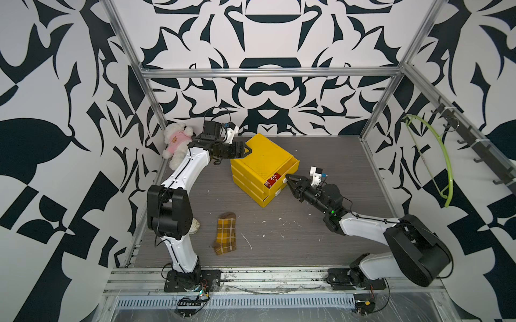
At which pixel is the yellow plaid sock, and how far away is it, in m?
(226, 242), 0.832 m
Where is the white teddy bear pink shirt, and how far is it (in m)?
(177, 136), 1.093 m
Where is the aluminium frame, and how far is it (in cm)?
(403, 71), 90.5 cm
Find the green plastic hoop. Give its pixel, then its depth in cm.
(413, 117), 84.7 cm
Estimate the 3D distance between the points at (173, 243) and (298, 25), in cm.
89.0
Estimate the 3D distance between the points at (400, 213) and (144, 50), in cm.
138.3
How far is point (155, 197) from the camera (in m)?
0.48
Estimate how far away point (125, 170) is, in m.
0.87
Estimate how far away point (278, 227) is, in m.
0.89
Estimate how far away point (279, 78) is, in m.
0.99
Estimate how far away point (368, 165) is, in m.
1.13
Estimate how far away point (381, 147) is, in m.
1.11
